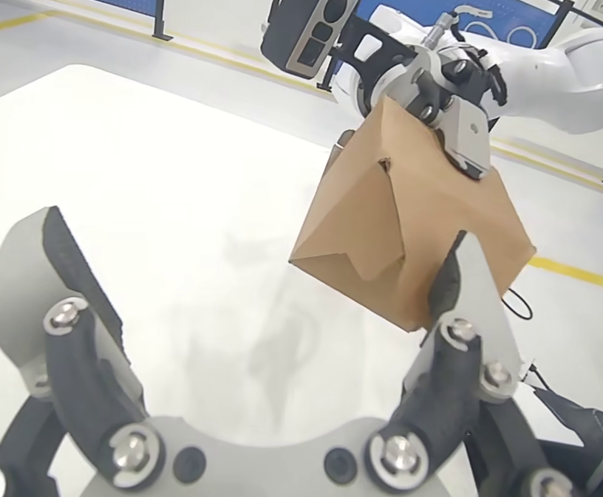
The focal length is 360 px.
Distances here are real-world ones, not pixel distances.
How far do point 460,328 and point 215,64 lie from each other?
2962 millimetres

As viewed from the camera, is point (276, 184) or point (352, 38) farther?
point (276, 184)

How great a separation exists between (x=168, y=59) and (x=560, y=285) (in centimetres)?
276.9

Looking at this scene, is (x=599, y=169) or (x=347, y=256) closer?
(x=347, y=256)

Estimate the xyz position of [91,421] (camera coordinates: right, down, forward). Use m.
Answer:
(-0.037, 0.031, 0.061)

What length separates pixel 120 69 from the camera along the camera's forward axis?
2.010 metres

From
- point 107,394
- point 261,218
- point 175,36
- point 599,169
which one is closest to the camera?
point 107,394

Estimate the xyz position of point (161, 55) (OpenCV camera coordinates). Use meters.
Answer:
(-1.024, -1.419, 2.390)

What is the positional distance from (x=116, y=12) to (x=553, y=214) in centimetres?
357.9

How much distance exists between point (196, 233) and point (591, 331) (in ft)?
6.222

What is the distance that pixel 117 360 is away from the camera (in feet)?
0.252

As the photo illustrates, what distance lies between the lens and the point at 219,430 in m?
0.254

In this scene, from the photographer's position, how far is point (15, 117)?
40.2cm

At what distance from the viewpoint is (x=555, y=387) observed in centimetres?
130.7

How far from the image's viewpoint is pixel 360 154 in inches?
6.70

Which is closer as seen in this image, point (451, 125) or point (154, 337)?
point (451, 125)

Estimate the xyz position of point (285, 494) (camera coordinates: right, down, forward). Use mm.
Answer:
(-3, 39, 59)

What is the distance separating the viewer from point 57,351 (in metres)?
0.068

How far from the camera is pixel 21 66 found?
1653 millimetres

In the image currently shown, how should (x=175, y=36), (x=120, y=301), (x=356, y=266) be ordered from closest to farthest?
(x=356, y=266) → (x=120, y=301) → (x=175, y=36)

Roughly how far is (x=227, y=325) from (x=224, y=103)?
2.081 meters

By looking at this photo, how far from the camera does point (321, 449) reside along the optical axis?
0.210 feet

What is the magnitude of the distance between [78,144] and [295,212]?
11.55 inches
